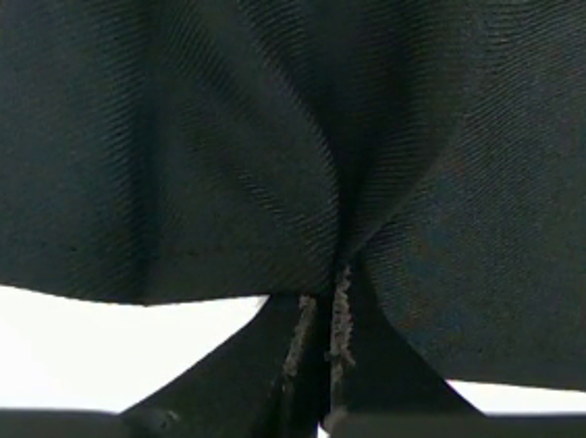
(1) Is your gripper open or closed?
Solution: It is nearly closed, with its fingers pinched together.
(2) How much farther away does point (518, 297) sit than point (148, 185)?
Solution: ~2.0 in
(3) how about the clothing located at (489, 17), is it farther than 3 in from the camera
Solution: yes
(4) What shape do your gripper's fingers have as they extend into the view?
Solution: They are tapered, getting narrower toward their tips.
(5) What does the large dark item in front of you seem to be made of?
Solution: Ribbed woven fabric.
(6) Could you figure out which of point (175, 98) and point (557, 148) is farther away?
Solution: point (557, 148)
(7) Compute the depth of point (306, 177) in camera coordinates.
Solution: ~5.6 in
